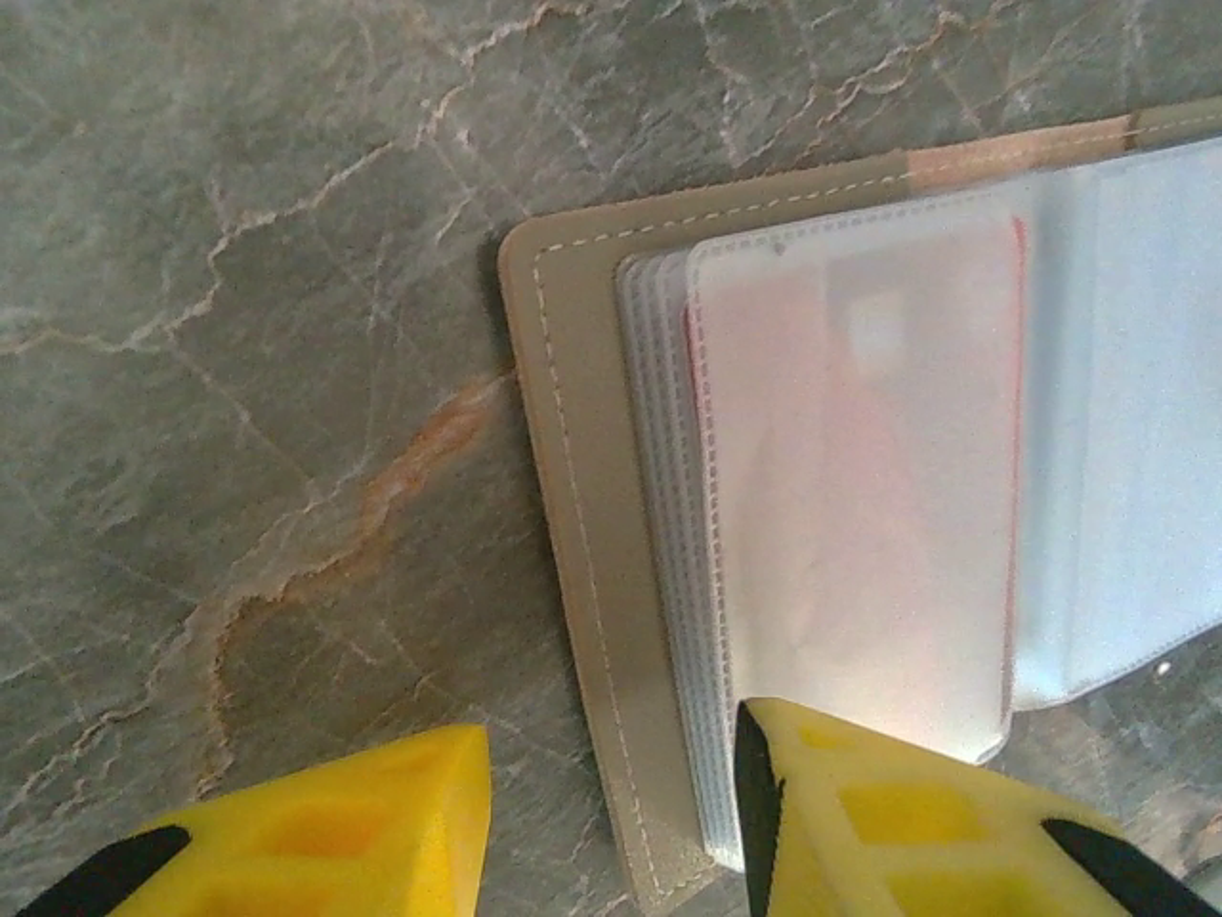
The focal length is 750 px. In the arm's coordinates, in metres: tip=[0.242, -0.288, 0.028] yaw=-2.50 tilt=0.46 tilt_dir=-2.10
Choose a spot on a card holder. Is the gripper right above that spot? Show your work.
Card holder: at (573, 478)
Where the gripper would land: (565, 674)
Offset right in the picture ≈ 0.002 m
Offset up in the picture ≈ 0.029 m
Picture right, in the arm's axes = (cos(yaw), sin(yaw)) = (cos(-2.50), sin(-2.50)) = (-0.801, -0.598)
Picture up, in the arm's axes = (-sin(yaw), cos(yaw)) = (0.598, -0.801)
Move = offset right × picture right + offset up × picture up = 0.002 × (-0.801, -0.598) + 0.029 × (0.598, -0.801) = (0.016, -0.024) m
Target = tip + move = (0.242, -0.288) + (0.016, -0.024) = (0.258, -0.312) m
Length of the move = √(0.016² + (-0.024)²) = 0.029 m
Lined up (within 0.02 m)? 0.029 ≥ 0.02, so no
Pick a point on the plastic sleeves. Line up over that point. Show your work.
Plastic sleeves: at (1127, 383)
Where the gripper would land: (565, 674)
Offset right in the picture ≈ 0.091 m
Offset up in the picture ≈ 0.035 m
Picture right, in the arm's axes = (cos(yaw), sin(yaw)) = (cos(-2.50), sin(-2.50)) = (-0.801, -0.598)
Picture up, in the arm's axes = (-sin(yaw), cos(yaw)) = (0.598, -0.801)
Move = offset right × picture right + offset up × picture up = 0.091 × (-0.801, -0.598) + 0.035 × (0.598, -0.801) = (-0.052, -0.082) m
Target = tip + move = (0.242, -0.288) + (-0.052, -0.082) = (0.190, -0.370) m
Length of the move = √((-0.052)² + (-0.082)²) = 0.097 m
Lined up before the move (within 0.02 m)? 0.097 ≥ 0.02, so no
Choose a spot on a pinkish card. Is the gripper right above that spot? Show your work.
Pinkish card: at (860, 497)
Where the gripper would land: (565, 674)
Offset right in the picture ≈ 0.040 m
Offset up in the picture ≈ 0.024 m
Picture right, in the arm's axes = (cos(yaw), sin(yaw)) = (cos(-2.50), sin(-2.50)) = (-0.801, -0.598)
Picture up, in the arm's axes = (-sin(yaw), cos(yaw)) = (0.598, -0.801)
Move = offset right × picture right + offset up × picture up = 0.040 × (-0.801, -0.598) + 0.024 × (0.598, -0.801) = (-0.018, -0.043) m
Target = tip + move = (0.242, -0.288) + (-0.018, -0.043) = (0.224, -0.331) m
Length of the move = √((-0.018)² + (-0.043)²) = 0.047 m
Lined up (within 0.02 m)? 0.047 ≥ 0.02, so no
